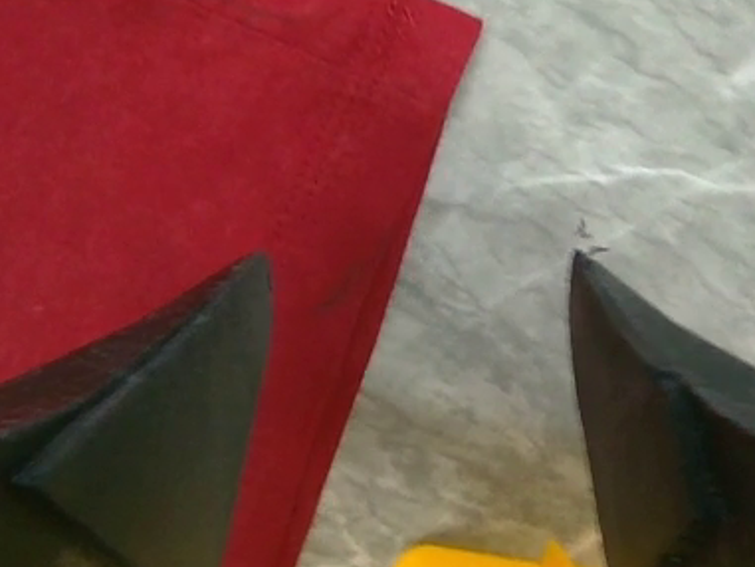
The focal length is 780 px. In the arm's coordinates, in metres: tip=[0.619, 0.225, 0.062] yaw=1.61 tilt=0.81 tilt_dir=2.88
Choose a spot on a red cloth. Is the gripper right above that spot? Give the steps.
Red cloth: at (78, 92)
Spot straight below the gripper: (375, 236)
Offset right in the image ≈ -0.064 m
Offset up in the image ≈ 0.035 m
Image right, in the arm's axes = (cos(yaw), sin(yaw)) = (cos(1.61), sin(1.61)) = (-0.039, 0.999)
Image up, in the arm's axes = (-sin(yaw), cos(yaw)) = (-0.999, -0.039)
Move = offset right · image right + offset up · image up = -0.064 · (-0.039, 0.999) + 0.035 · (-0.999, -0.039) = (-0.032, -0.065) m
New position = tip + move = (0.619, 0.225) + (-0.032, -0.065) = (0.587, 0.160) m
Length of the move = √((-0.032)² + (-0.065)²) = 0.072 m
Lined up (within 0.02 m)? 0.072 ≥ 0.02, so no
